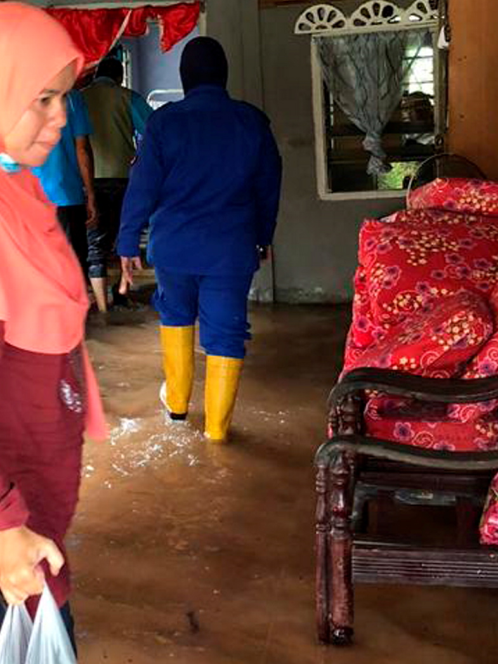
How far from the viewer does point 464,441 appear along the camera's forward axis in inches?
113

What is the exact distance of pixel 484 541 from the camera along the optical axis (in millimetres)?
2553

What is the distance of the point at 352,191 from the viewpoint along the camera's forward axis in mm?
6592

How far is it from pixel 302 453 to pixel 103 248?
2.86 metres

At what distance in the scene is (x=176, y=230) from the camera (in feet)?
12.9

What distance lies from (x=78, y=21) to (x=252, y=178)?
2947mm

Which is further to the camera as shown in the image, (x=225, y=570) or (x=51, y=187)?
(x=51, y=187)

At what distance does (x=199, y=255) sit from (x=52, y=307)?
240 centimetres

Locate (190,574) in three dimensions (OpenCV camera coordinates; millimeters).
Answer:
(-175, 705, 3064)

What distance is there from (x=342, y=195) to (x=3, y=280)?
5232 mm

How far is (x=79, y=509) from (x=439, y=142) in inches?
147

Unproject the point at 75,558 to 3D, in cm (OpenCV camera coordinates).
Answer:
(-53, 68, 314)

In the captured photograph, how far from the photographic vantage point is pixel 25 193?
1595 millimetres

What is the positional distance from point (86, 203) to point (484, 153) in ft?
7.18

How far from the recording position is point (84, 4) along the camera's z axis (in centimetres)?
643

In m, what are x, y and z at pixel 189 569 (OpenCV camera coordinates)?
(-0.18, 0.70, 3.09)

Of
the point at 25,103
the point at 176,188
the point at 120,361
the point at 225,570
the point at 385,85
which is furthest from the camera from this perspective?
the point at 385,85

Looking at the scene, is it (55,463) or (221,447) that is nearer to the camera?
(55,463)

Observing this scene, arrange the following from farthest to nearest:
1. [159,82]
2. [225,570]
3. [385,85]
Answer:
[159,82], [385,85], [225,570]

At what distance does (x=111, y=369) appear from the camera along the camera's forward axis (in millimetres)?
5134

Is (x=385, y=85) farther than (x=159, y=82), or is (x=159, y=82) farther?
(x=159, y=82)

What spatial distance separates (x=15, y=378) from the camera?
1.61 meters

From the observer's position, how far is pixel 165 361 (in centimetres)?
424
